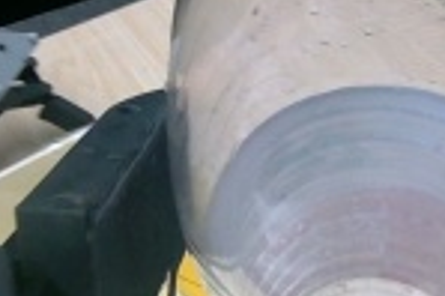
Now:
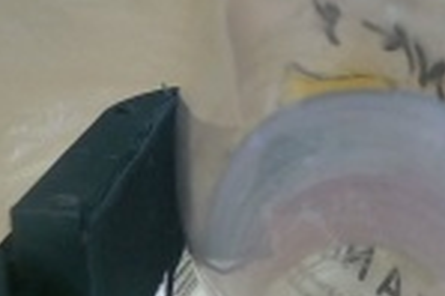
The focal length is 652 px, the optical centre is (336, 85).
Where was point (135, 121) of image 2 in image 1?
on the gripper
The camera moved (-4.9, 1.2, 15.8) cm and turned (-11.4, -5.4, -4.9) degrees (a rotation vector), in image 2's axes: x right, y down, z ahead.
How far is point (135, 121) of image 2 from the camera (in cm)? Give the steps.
Same point in image 1: it moves with the camera, so can't triangulate
Estimated depth ≈ 8.6 cm
